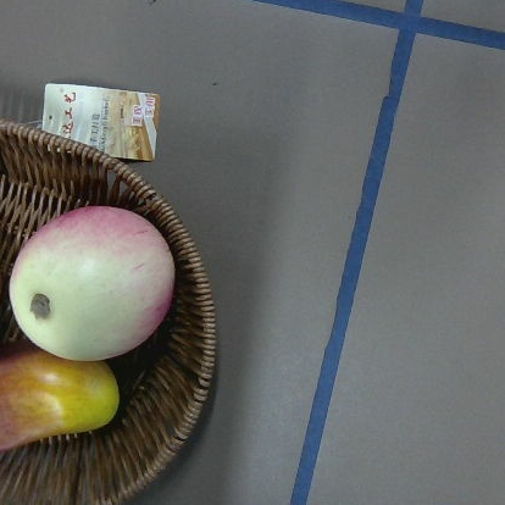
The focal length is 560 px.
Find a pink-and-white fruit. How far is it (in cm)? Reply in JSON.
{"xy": [92, 279], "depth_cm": 27.3}
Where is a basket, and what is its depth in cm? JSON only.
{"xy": [5, 176], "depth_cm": 35.6}
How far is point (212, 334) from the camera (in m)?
0.315
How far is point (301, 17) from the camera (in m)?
0.348
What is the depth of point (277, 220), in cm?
35.4
